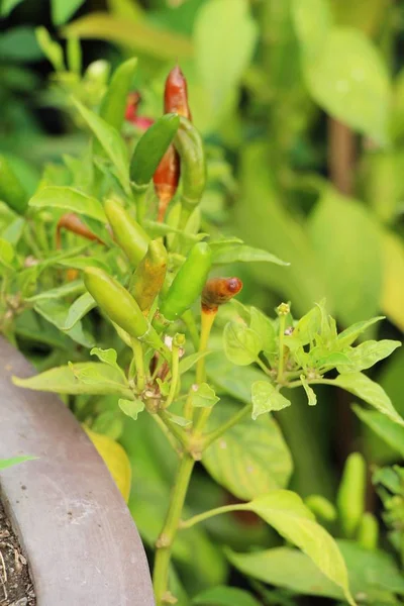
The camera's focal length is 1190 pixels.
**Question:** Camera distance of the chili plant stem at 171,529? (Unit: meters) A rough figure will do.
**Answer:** It's about 0.37 m away.

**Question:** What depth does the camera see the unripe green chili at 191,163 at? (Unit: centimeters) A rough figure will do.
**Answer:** Roughly 38 cm from the viewpoint.

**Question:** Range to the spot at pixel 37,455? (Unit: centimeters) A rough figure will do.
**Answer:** Estimated at 36 cm.

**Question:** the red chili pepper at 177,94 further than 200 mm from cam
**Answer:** Yes

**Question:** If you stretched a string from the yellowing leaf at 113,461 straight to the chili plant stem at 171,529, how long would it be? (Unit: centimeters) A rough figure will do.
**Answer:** Approximately 4 cm.

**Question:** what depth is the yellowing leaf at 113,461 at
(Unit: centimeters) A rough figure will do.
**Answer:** Estimated at 40 cm.

